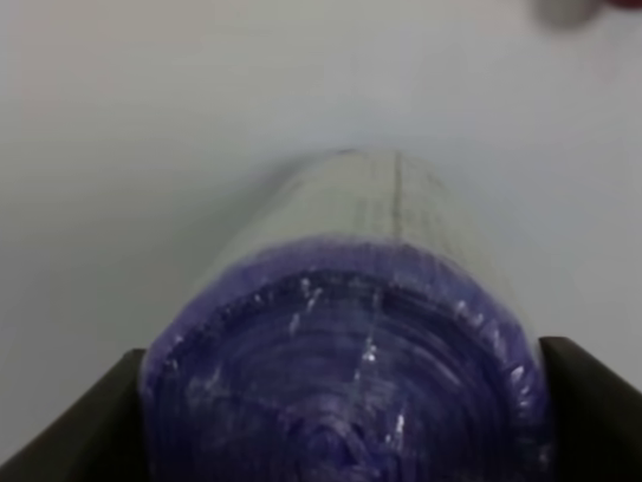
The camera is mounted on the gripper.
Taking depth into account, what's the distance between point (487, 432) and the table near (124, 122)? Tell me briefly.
The segment joining point (487, 432) and the table near (124, 122) has a length of 17.0 centimetres.

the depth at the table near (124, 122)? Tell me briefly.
Looking through the camera, the table near (124, 122) is about 22.7 centimetres away.

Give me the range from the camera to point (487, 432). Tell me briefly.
From where the picture was taken, point (487, 432) is about 9.1 centimetres away.

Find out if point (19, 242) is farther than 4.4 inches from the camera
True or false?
true

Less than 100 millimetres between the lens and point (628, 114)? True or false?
false

